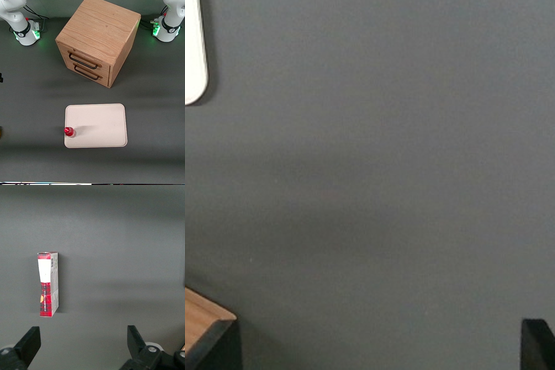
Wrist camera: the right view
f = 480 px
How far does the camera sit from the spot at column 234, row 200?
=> about 58.2 centimeters
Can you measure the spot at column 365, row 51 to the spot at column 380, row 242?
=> about 22.2 centimeters
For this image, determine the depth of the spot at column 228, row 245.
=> about 60.3 centimeters
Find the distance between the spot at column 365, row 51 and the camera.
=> about 50.4 centimeters
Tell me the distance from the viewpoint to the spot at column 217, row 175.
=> about 57.5 centimeters
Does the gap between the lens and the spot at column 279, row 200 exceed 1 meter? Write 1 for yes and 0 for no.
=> 0
